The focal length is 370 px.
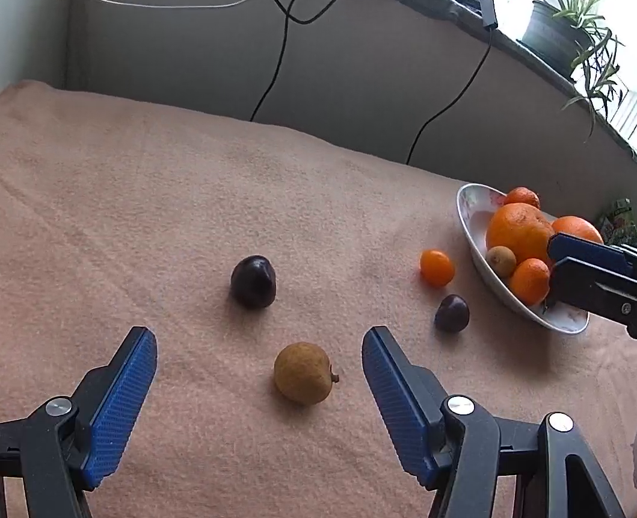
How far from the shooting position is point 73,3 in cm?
29.0

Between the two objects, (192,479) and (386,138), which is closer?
(192,479)

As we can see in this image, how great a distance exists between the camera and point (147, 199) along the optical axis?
0.21 m

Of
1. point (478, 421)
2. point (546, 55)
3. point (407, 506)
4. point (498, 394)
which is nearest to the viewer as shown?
point (478, 421)

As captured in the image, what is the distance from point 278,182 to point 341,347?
135mm

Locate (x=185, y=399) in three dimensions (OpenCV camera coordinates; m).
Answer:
(-0.055, 0.061, 0.144)

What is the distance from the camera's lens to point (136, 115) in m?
0.27

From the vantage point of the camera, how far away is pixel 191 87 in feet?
1.34

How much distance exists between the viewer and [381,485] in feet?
0.49

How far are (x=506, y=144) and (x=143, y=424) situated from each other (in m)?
0.65

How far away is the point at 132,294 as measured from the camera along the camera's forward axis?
0.17 meters

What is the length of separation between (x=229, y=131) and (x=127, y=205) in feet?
0.43

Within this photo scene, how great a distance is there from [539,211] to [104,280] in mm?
341

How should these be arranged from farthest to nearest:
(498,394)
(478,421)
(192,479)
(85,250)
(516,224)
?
(516,224) > (498,394) > (85,250) > (192,479) > (478,421)

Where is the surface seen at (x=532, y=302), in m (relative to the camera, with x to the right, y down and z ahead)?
(0.166, 0.035, 0.250)

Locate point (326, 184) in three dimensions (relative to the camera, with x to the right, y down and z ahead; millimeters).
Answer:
(7, -60, 297)

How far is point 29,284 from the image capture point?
0.462ft

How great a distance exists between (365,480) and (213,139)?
0.26m

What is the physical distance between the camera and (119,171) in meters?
0.22

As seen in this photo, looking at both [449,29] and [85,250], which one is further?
[449,29]

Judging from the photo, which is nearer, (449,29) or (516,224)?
(516,224)

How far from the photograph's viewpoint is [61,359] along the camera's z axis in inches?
5.01

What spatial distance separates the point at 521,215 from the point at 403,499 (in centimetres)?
23.9
